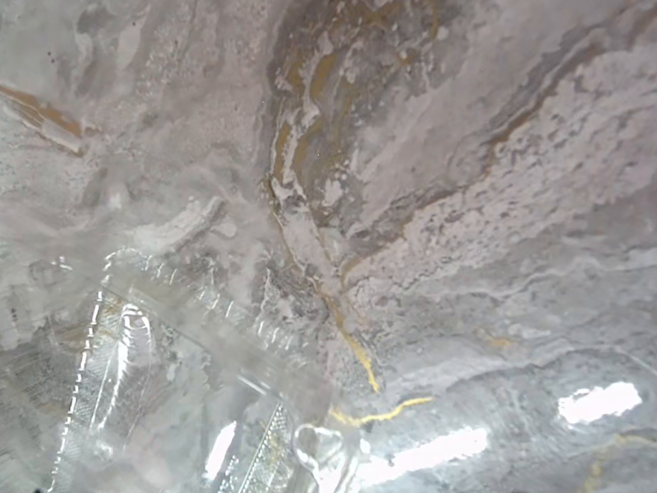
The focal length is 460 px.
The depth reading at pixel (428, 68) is 14.6 cm.
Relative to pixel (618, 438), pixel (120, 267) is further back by 2.6 cm.
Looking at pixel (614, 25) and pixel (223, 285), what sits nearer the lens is pixel (614, 25).
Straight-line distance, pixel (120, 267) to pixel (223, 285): 4.6 cm.
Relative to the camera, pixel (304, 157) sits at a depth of 15.8 cm.
